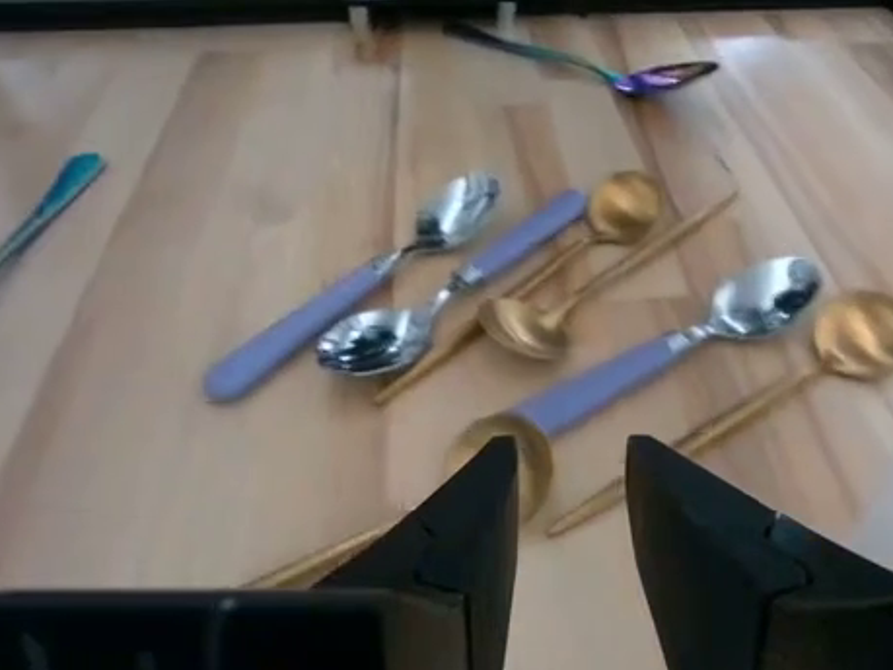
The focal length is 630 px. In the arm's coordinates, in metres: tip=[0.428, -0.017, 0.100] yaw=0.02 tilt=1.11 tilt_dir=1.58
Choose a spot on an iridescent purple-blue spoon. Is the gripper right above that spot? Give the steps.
Iridescent purple-blue spoon: pixel (652, 80)
Going straight down, the gripper lands at: (550, 654)
Offset right in the picture ~ 0.071 m
Offset up in the picture ~ 0.328 m
Picture right, in the arm's axes = (cos(yaw), sin(yaw)) = (cos(0.02), sin(0.02)) = (1.000, 0.020)
Picture up, in the arm's axes = (-sin(yaw), cos(yaw)) = (-0.020, 1.000)
Move = offset right * picture right + offset up * picture up = 0.071 * (1.000, 0.020) + 0.328 * (-0.020, 1.000) = (0.064, 0.329) m
Goal = tip + move = (0.428, -0.017) + (0.064, 0.329) = (0.492, 0.312) m
Length of the move = sqrt(0.064**2 + 0.329**2) = 0.335 m
Lined up (within 0.02 m)? 0.335 >= 0.02, so no
